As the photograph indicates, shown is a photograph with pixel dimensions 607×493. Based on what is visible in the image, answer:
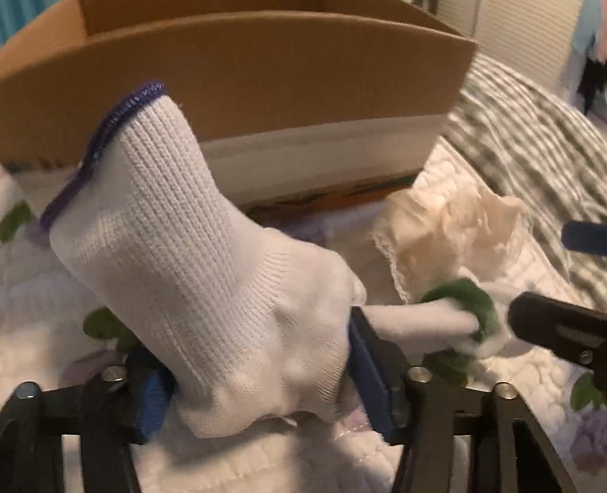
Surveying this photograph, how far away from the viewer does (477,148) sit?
0.220 m

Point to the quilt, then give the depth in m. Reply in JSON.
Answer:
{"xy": [267, 491], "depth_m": 0.090}

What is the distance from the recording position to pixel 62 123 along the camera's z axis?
7.2cm

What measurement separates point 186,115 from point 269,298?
64mm

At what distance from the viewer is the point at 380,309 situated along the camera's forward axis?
0.116 m

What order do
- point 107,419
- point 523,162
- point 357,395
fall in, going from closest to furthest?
point 107,419 → point 357,395 → point 523,162

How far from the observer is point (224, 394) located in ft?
0.254

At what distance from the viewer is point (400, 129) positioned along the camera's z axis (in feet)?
0.454

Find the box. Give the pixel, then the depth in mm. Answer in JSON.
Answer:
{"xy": [267, 74], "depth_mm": 92}

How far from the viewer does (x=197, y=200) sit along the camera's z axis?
0.062 m

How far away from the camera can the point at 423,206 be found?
13.6cm

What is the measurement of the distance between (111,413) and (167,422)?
0.179 feet

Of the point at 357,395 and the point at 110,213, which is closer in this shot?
the point at 110,213

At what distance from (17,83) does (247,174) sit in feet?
0.309

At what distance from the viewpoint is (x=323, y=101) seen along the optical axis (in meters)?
0.109

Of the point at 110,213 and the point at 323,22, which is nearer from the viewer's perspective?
the point at 110,213

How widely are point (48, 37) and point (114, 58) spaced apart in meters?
0.109

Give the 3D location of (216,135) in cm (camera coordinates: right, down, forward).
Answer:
(-3.0, -3.9, 10.2)

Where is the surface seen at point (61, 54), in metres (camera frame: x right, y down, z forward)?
(-0.066, -0.054, 0.056)
